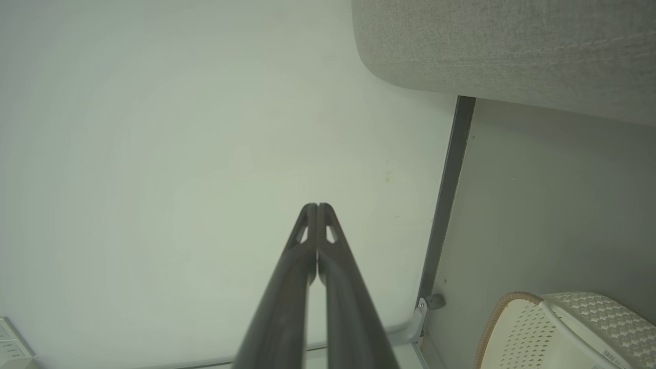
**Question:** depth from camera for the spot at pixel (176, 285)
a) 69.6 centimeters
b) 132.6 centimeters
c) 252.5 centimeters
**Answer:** a

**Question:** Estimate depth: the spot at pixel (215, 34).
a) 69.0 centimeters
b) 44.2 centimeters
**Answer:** b

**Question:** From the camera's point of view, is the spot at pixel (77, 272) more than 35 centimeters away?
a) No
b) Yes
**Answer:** b

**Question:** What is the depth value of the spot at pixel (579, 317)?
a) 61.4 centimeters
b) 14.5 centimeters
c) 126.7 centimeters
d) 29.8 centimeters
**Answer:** d

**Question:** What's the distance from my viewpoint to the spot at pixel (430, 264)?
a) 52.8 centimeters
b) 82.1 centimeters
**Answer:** b

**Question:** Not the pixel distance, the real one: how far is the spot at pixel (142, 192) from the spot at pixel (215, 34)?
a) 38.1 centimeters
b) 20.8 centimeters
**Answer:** a

